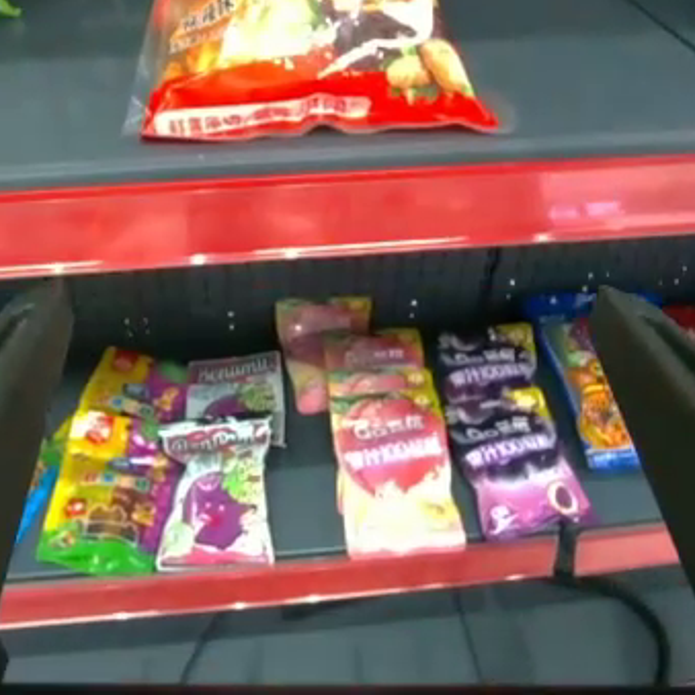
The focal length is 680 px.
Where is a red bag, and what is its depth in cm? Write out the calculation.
Position in the image: (316, 39)
Endpoints: (152, 49), (456, 49)
Size in pixels = 456 - 152 = 304 px
Real size: about 15.2 cm
Distance = focal length * real size / size in pixels = 680 * 15.2 / 304 = 34.0 cm
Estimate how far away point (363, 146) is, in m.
0.32
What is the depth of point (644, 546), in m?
0.64
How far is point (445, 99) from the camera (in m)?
0.34
